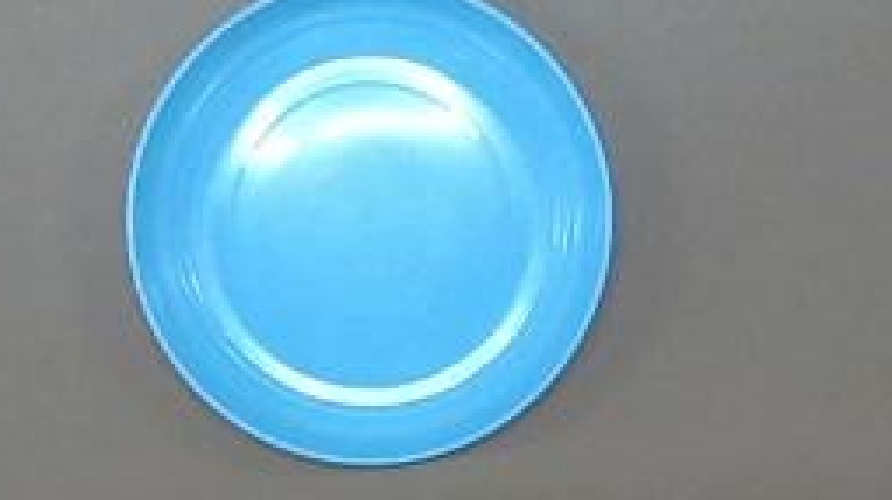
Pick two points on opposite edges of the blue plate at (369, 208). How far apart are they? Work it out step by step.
Real span ≈ 19.6 cm
Edge pixels: (127, 220), (610, 220)
Apparent span = 610 - 127 = 483 px
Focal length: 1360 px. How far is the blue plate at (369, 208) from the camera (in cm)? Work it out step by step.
Depth = focal length · real span / apparent span = 1360 · 19.6 / 483 = 55.2 cm
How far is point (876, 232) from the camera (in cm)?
57.1
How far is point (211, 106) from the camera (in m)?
0.553
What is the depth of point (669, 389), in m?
0.581
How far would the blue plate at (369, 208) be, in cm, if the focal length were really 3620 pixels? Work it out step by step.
Depth = focal length · real span / apparent span = 3620 · 19.6 / 483 = 146.9 cm
